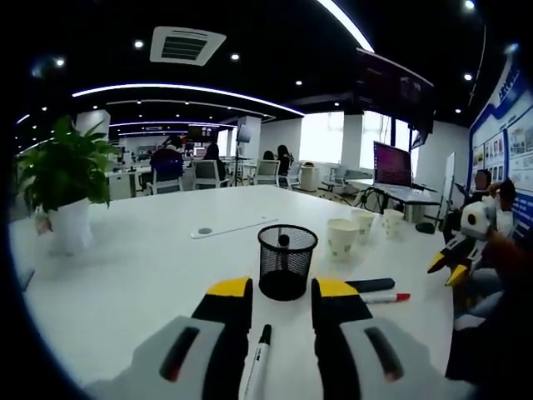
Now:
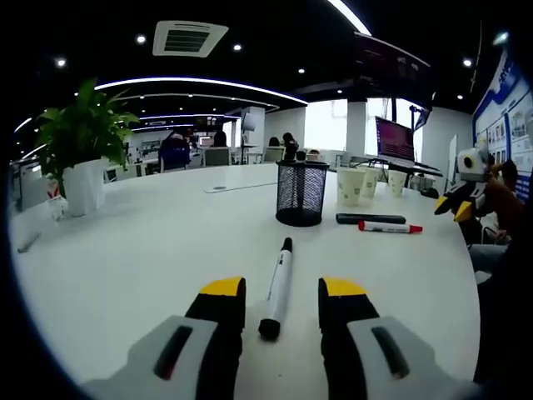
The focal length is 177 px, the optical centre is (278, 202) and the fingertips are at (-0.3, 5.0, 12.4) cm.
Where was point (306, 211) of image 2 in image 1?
[290, 278]
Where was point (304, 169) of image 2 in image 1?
[287, 253]
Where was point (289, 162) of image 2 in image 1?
[272, 247]
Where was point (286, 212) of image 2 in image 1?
[269, 278]
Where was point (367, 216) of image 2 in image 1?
[355, 282]
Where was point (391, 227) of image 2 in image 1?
[377, 299]
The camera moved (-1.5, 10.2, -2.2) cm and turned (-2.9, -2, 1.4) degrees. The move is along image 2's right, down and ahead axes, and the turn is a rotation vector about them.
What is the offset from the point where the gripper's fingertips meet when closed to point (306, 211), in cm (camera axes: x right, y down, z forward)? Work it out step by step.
Match in image 1: (290, 278)
Lens distortion: too large to triangulate
Depth ≈ 27.1 cm
Right of the camera = (x − centre x) × depth / focal length = (306 − 278) × 27.1 / 177 = 4.3 cm
Down from the camera = (y − centre y) × depth / focal length = (211 − 202) × 27.1 / 177 = 1.4 cm
Offset = (right, down, depth) − fingertips = (4.3, 1.4, 27.1) − (-0.3, 5.0, 12.4) = (4.6, -3.6, 14.7) cm
If I closed now, would that point be between the fingertips? no
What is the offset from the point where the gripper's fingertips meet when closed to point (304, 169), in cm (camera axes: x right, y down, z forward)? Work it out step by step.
Match in image 1: (287, 253)
Lens distortion: small
Corrected for the turn = (287, 253) rotated by (2.9, 2, -1.4) degrees = (294, 243)
Parallax in y = 243 − 169 = 74 px
Pixels from centre = 243 − 202 = 41 px
Depth = (focal length × move down − pixels from centre × move ahead) / parallax = (177 × 10.2 − 41 × (-2.2)) / 74 = (1805.4 − (-90.2)) / 74 = 1895.6 / 74 = 25.6 cm
Right of the camera = (x − centre x) × depth / focal length = (304 − 278) × 25.6 / 177 = 3.8 cm
Down from the camera = (y − centre y) × depth / focal length = (169 − 202) × 25.6 / 177 = -4.8 cm
Offset = (right, down, depth) − fingertips = (3.8, -4.8, 25.6) − (-0.3, 5.0, 12.4) = (4.1, -9.8, 13.2) cm
If I closed now, would that point be between the fingertips? no
